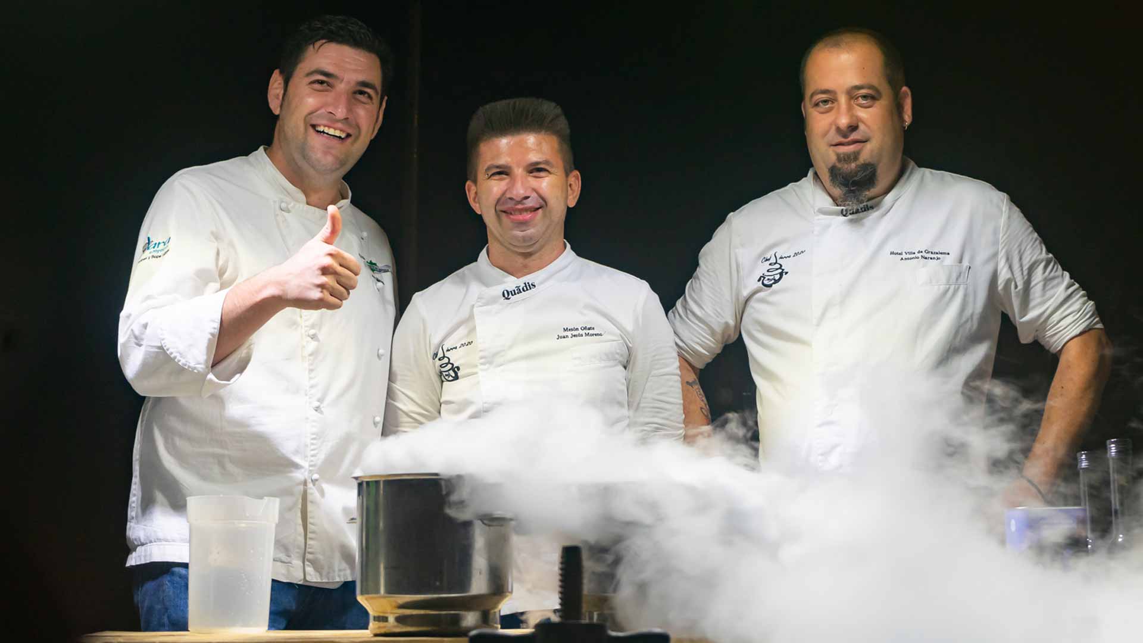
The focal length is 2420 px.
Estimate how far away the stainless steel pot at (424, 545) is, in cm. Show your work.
Edges: (433, 474), (433, 635)
Physical size ≈ 19.2 cm
Size in the image = 635 − 474 = 161 px
Depth = focal length × physical size ÷ size in the image = 2420 × 19.2 ÷ 161 = 288.6 cm
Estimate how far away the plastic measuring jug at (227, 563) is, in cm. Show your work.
Edges: (231, 496), (231, 633)
Physical size ≈ 16.9 cm
Size in the image = 633 − 496 = 137 px
Depth = focal length × physical size ÷ size in the image = 2420 × 16.9 ÷ 137 = 298.5 cm
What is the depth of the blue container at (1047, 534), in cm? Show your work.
Edges: (1005, 530), (1087, 530)
Physical size ≈ 10.6 cm
Size in the image = 1087 − 1005 = 82 px
Depth = focal length × physical size ÷ size in the image = 2420 × 10.6 ÷ 82 = 312.8 cm
